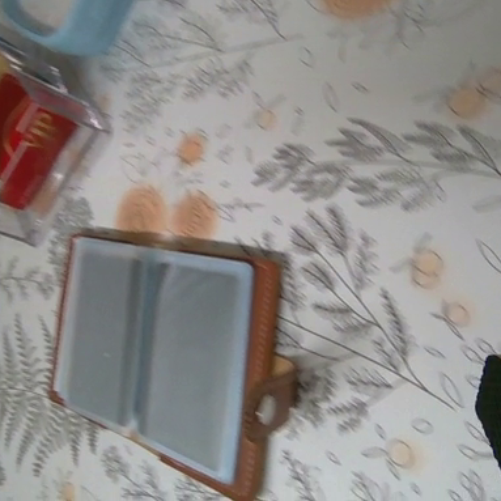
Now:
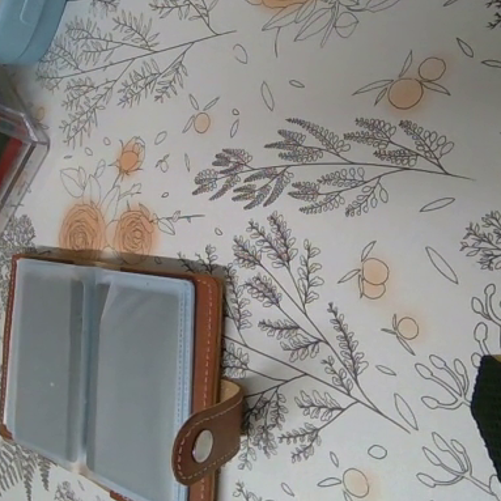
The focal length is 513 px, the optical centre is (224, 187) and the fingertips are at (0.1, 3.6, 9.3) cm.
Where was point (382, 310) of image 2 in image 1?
[433, 297]
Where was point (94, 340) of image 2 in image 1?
[151, 316]
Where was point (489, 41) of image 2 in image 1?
out of view
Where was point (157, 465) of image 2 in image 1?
[209, 432]
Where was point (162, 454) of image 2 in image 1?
[215, 423]
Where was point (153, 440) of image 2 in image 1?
[207, 409]
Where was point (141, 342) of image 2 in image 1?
[199, 318]
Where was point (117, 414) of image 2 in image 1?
[171, 384]
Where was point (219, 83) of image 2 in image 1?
[284, 83]
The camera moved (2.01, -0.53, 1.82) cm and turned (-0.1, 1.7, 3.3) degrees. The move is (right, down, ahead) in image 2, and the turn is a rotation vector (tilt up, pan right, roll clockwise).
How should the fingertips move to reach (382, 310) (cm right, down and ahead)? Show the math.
In image 1: (433, 297)
Lens distortion: small
Without the rotation = (433, 297) rotated by (0.1, -1.7, -3.3) degrees = (421, 283)
Parallax in x = 421 − 382 = 39 px
Pixels from centre = 421 − 224 = 197 px
Depth = (focal length × move right − pixels from centre × move ahead) / parallax = (513 × 2.01 − 197 × 1.82) / 39 = (1031.13 − 358.54) / 39 = 672.59 / 39 = 17.2 cm
Right of the camera = (x − centre x) × depth / focal length = (382 − 224) × 17.2 / 513 = 5.3 cm
Down from the camera = (y − centre y) × depth / focal length = (310 − 187) × 17.2 / 513 = 4.1 cm
Offset = (right, down, depth) − fingertips = (5.3, 4.1, 17.2) − (0.1, 3.6, 9.3) = (5.2, 0.5, 7.9) cm
Between the fingers? no
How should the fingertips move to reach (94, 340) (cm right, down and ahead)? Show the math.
In image 1: (151, 316)
Lens distortion: small
Without the rotation = (151, 316) rotated by (0.1, -1.7, -3.3) degrees = (143, 320)
Parallax in x = 143 − 94 = 49 px
Pixels from centre = 143 − 224 = -81 px
Depth = (focal length × move right − pixels from centre × move ahead) / parallax = (513 × 2.01 − (-81) × 1.82) / 49 = (1031.13 − (-147.42)) / 49 = 1178.55 / 49 = 24.1 cm
Right of the camera = (x − centre x) × depth / focal length = (94 − 224) × 24.1 / 513 = -6.1 cm
Down from the camera = (y − centre y) × depth / focal length = (340 − 187) × 24.1 / 513 = 7.2 cm
Offset = (right, down, depth) − fingertips = (-6.1, 7.2, 24.1) − (0.1, 3.6, 9.3) = (-6.2, 3.6, 14.8) cm
Between the fingers? no
